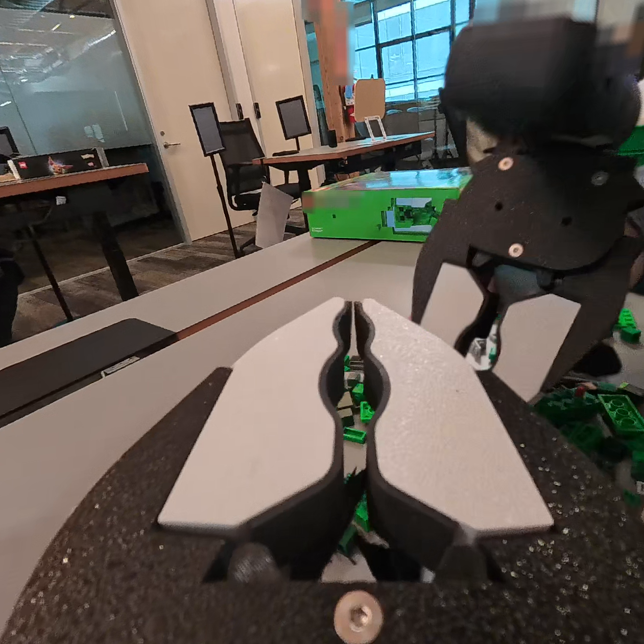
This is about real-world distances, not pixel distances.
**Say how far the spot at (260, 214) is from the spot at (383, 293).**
2.59 metres

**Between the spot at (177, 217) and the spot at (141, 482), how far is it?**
4.41 metres

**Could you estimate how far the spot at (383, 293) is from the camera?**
0.44 metres

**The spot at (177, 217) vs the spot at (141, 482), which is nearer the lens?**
the spot at (141, 482)

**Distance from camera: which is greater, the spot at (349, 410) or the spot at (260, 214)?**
the spot at (260, 214)

